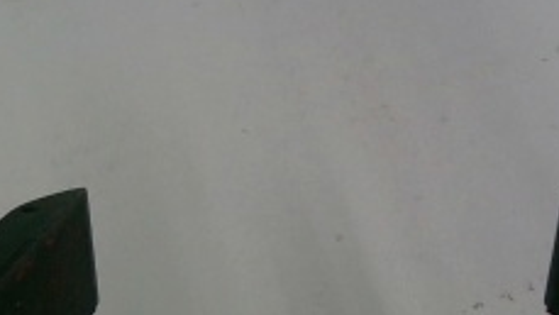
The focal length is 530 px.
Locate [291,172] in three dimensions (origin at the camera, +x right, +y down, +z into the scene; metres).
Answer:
(0.005, 0.006, 0.217)

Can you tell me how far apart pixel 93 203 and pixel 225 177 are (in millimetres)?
57

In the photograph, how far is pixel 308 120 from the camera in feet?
0.729

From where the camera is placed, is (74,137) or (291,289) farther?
(74,137)

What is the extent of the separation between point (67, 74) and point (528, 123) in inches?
7.80

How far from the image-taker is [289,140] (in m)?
0.221

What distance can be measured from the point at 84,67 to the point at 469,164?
171mm

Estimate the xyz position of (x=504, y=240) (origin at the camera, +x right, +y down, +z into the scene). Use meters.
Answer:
(0.085, 0.032, 0.202)

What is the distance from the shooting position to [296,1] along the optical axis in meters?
0.239

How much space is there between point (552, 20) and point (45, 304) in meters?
0.225

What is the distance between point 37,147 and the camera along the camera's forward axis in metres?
0.230

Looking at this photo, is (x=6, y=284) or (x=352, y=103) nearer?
(x=6, y=284)

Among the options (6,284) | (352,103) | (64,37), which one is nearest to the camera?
(6,284)

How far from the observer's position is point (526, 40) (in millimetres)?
224

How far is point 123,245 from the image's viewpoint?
0.214 meters

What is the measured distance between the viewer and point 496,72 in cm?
22.2

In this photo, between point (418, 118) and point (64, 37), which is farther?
point (64, 37)

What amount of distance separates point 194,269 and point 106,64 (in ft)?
0.332

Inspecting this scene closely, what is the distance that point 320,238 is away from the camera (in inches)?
8.18

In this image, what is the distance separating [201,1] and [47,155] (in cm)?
9.7

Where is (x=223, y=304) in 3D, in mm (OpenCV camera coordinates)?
(-22, 57, 204)

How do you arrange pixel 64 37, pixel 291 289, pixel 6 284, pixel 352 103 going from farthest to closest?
1. pixel 64 37
2. pixel 352 103
3. pixel 291 289
4. pixel 6 284

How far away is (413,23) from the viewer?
23.1 centimetres
